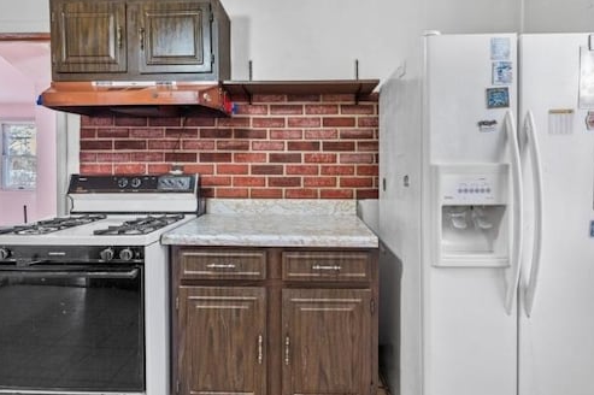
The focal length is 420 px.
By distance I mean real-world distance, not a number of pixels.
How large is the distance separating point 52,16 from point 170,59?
658mm

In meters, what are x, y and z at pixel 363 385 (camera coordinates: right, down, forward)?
(0.29, 0.82, 1.87)

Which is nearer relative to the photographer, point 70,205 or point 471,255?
point 471,255

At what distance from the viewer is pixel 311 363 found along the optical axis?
1.87 meters

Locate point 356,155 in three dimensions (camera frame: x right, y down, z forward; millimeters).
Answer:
(363, -256, 2561)

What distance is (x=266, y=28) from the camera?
2525mm

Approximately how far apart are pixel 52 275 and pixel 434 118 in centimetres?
160

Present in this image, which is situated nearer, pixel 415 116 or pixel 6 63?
pixel 415 116

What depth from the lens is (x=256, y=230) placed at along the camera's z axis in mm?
1945

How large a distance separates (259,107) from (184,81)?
0.53 metres

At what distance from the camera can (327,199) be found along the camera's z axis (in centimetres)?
258

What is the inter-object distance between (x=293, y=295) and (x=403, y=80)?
1.03 m

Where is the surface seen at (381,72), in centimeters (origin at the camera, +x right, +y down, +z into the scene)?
(52, -76, 253)

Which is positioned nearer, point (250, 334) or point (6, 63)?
point (250, 334)

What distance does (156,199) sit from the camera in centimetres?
248

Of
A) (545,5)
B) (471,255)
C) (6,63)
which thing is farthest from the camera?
(6,63)

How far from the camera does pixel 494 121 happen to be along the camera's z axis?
56.7 inches

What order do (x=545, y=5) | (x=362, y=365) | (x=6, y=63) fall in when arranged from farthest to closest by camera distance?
(x=6, y=63) > (x=545, y=5) > (x=362, y=365)

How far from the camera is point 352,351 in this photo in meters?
1.86

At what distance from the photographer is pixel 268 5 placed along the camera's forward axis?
2.52m

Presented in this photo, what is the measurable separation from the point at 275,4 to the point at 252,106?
64 centimetres

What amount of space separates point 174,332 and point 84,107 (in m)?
1.30

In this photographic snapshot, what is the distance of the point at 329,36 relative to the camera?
8.27 feet
